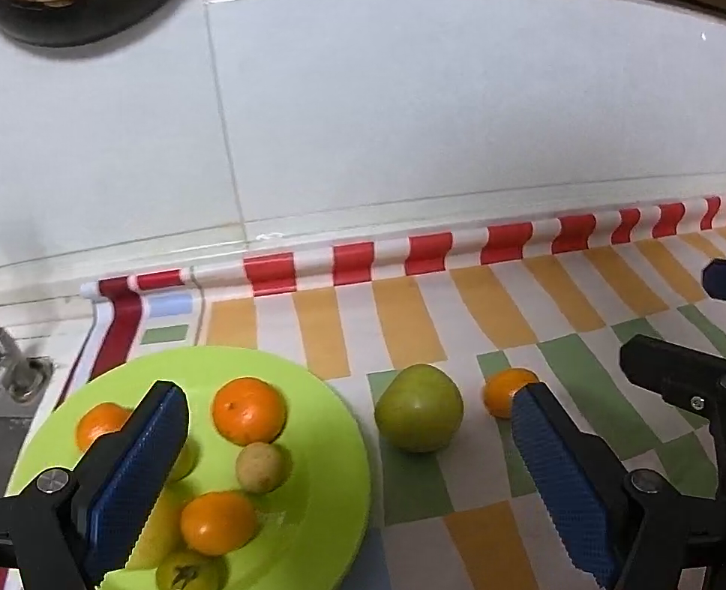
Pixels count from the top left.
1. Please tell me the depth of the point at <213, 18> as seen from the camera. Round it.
Maybe 28 centimeters.
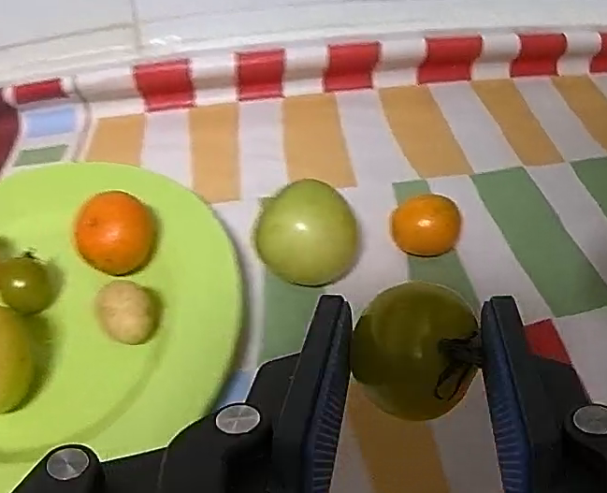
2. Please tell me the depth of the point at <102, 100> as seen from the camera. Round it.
Maybe 40 centimeters.
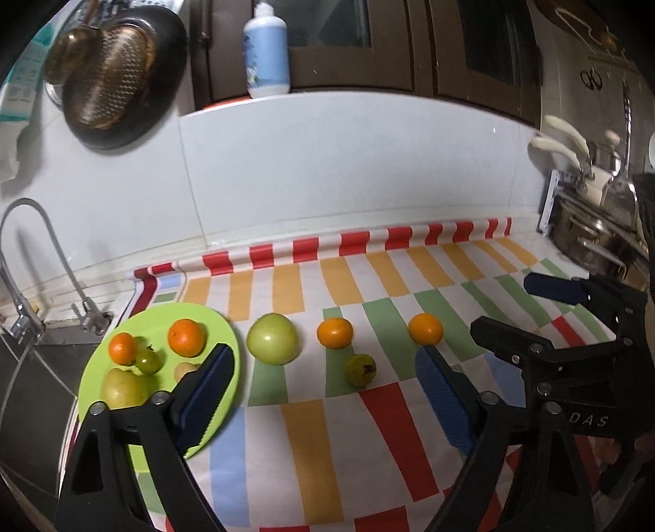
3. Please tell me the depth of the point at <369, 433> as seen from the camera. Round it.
Maybe 17 centimeters.
